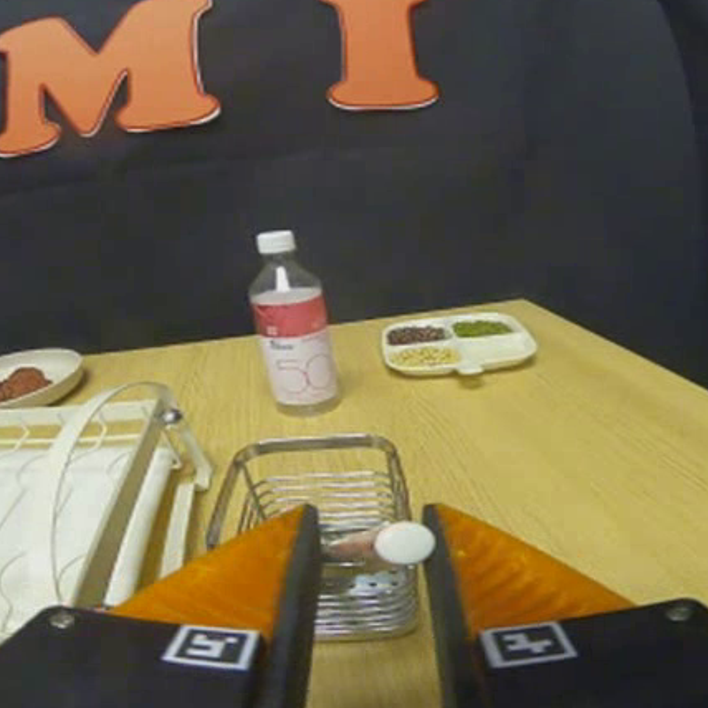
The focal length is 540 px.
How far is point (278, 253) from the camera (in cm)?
43.5
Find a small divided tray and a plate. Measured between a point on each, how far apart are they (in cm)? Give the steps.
Small divided tray: pixel (460, 353), depth ≈ 53.2 cm
Plate: pixel (55, 361), depth ≈ 61.4 cm
Difference across the image ≈ 48.5 cm
Depth difference = 61.4 - 53.2 = 8.2 cm
Straight-line distance = √(difference across the image² + depth difference²) = √(48.5² + 8.2²) = 49.2 cm
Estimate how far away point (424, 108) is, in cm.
69.2
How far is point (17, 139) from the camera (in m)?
0.617
